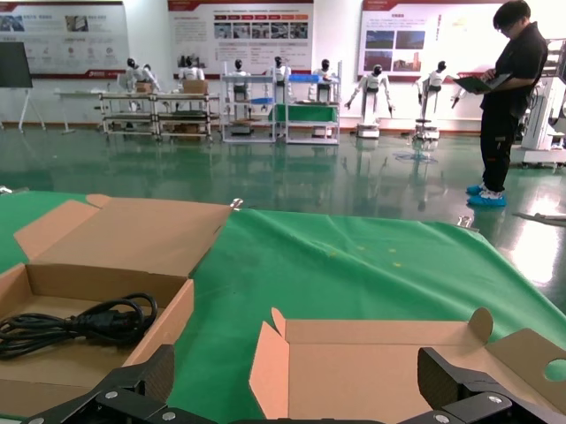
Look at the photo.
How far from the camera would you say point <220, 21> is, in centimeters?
538.9 cm
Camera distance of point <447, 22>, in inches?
197.1 in
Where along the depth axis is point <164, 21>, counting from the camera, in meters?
5.376 m
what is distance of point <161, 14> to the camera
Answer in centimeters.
534.4 cm
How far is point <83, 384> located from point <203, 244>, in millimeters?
233 mm
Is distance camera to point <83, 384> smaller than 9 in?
no
